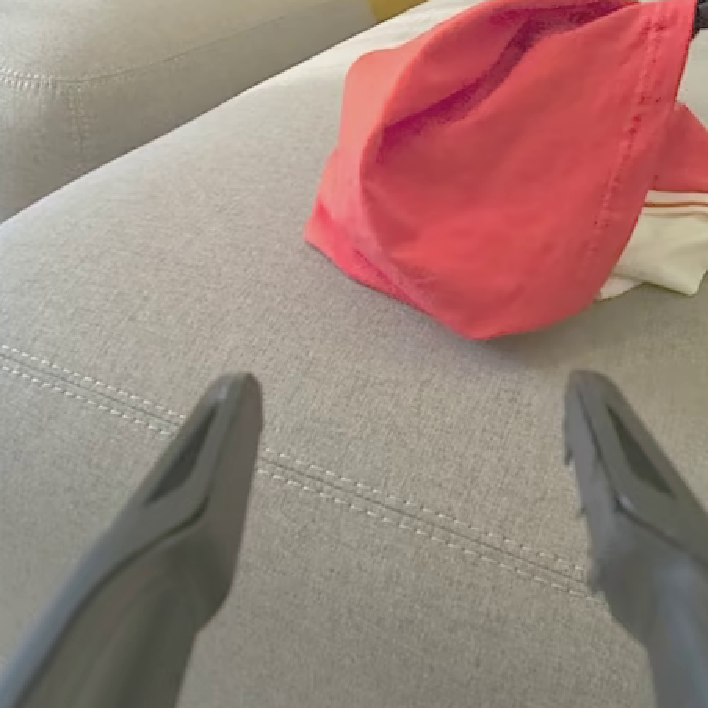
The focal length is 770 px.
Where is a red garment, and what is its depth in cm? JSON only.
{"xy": [517, 126], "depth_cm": 30.1}
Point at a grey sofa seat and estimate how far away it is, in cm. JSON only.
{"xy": [419, 700], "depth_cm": 29.1}
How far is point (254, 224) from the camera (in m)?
0.391
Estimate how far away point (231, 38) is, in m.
0.757
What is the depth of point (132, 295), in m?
0.353
